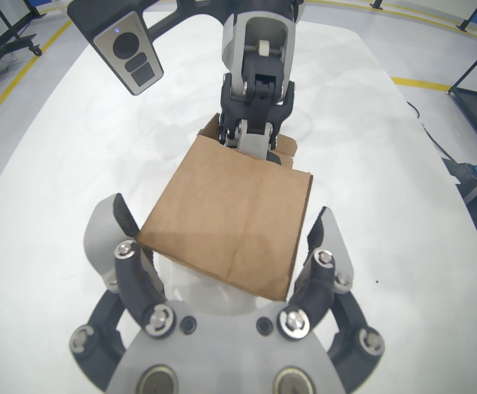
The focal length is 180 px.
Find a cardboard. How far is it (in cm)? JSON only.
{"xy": [229, 213], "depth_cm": 10.1}
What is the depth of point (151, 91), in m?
0.263
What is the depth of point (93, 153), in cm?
21.1
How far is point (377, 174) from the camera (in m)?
0.216
